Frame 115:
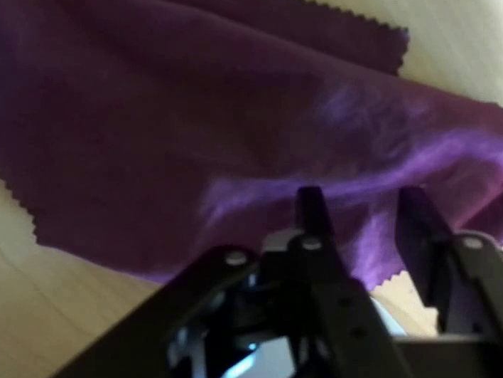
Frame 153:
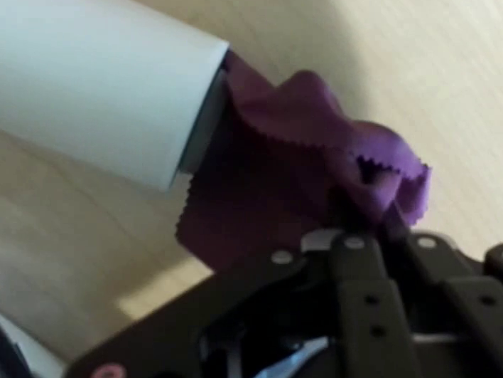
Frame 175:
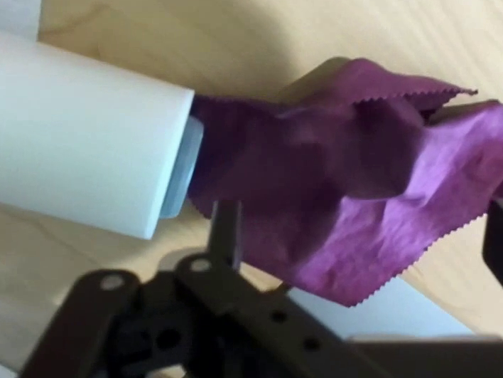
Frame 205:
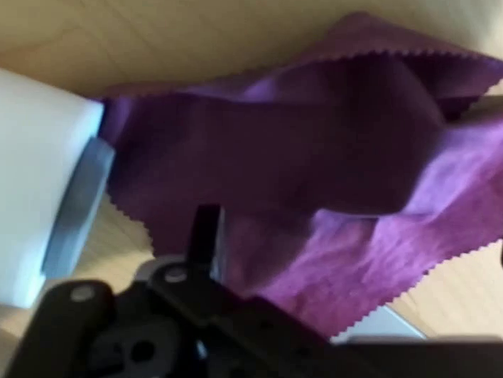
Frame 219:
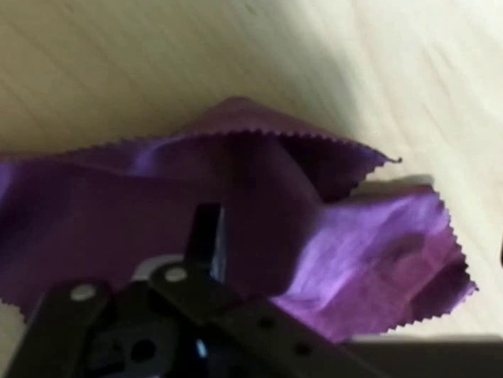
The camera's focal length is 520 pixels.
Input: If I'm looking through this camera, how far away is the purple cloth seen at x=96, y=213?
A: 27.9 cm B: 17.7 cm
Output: B
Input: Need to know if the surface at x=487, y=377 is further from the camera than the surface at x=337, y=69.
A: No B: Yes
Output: A
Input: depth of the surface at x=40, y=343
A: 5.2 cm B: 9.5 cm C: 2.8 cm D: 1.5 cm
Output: B
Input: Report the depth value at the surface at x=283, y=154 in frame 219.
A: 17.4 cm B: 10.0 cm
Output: A
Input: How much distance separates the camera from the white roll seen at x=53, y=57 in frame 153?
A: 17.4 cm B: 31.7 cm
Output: A
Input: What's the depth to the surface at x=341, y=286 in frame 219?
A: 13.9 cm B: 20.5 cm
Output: B
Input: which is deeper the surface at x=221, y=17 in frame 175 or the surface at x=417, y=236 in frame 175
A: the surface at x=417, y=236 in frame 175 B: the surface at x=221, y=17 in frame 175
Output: A
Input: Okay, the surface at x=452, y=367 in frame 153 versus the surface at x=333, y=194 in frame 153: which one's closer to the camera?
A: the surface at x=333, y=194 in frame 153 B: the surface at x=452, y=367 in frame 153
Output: B
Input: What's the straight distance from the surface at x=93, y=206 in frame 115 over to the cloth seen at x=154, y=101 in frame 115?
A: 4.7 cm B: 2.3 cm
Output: A
